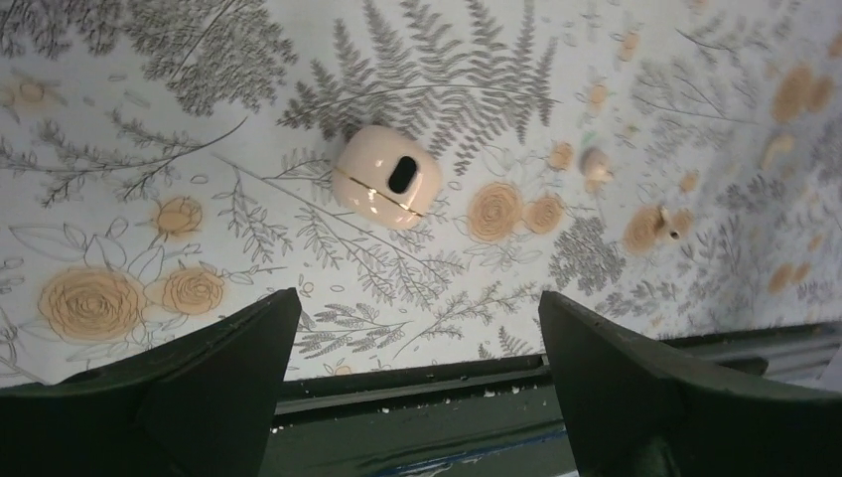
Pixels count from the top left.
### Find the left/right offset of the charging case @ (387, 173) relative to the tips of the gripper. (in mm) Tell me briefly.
I'd say 15 mm to the left.

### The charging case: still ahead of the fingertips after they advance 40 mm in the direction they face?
Yes

